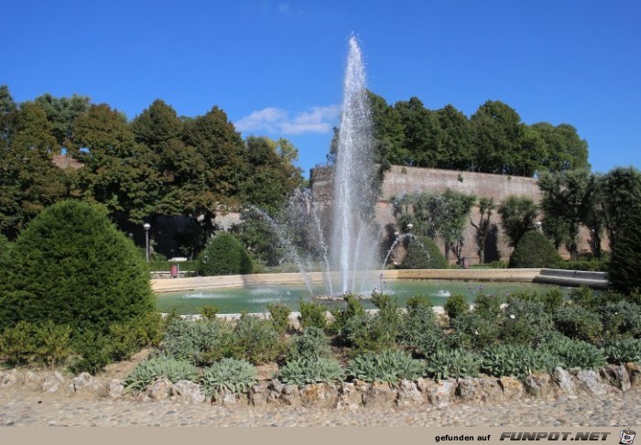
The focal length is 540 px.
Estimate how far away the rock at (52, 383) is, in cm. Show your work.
Opposite edges: (42, 381), (64, 381)
True span: about 20.7 cm
Span in pixels = 64 - 42 = 22 px
Depth = focal length * true span / span in pixels = 540 * 20.7 / 22 = 508.1 cm
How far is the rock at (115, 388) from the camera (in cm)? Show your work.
Opposite edges: (115, 378), (115, 399)
True span: about 17.8 cm
Span in pixels = 399 - 378 = 21 px
Depth = focal length * true span / span in pixels = 540 * 17.8 / 21 = 457.7 cm
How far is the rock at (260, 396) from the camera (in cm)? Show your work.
Opposite edges: (259, 382), (259, 406)
True span: about 20.5 cm
Span in pixels = 406 - 382 = 24 px
Depth = focal length * true span / span in pixels = 540 * 20.5 / 24 = 461.2 cm
